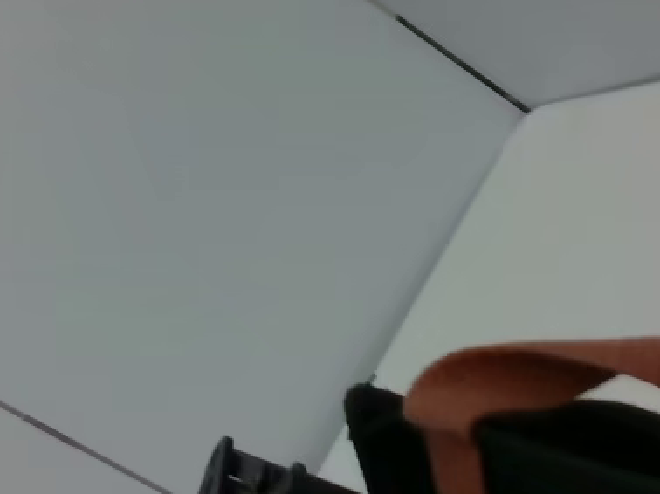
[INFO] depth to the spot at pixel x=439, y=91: 84 cm
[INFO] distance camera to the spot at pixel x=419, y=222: 84 cm
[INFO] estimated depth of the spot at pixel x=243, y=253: 80 cm
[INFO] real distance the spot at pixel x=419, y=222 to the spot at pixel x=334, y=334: 11 cm
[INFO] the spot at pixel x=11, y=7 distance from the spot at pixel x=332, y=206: 28 cm
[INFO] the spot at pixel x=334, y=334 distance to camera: 82 cm
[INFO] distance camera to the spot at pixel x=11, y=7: 74 cm
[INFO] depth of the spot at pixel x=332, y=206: 82 cm
